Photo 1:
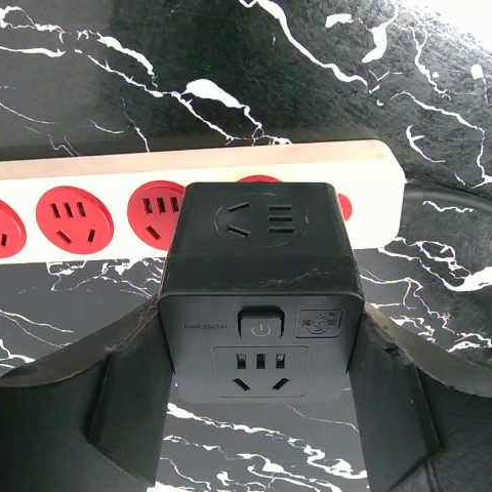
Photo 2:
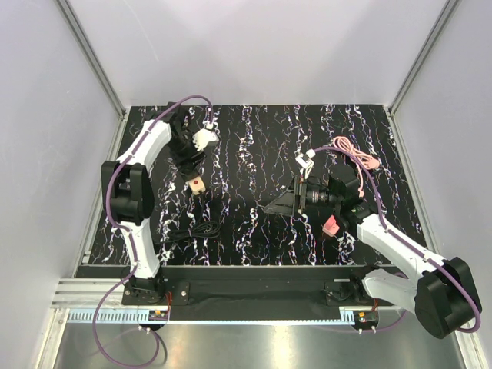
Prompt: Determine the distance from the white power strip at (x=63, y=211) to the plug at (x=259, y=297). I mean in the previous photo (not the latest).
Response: Approximately 124 mm

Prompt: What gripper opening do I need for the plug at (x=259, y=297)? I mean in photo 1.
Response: Approximately 57 mm

